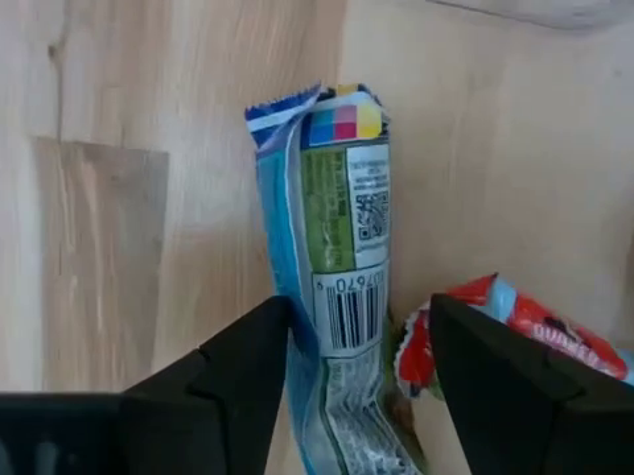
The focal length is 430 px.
As shown by the wrist cam, the gripper reaches the blue bar at (340, 264) in aim by moving up.
Relative to the end effector, the red bar at (568, 339) falls on the right.
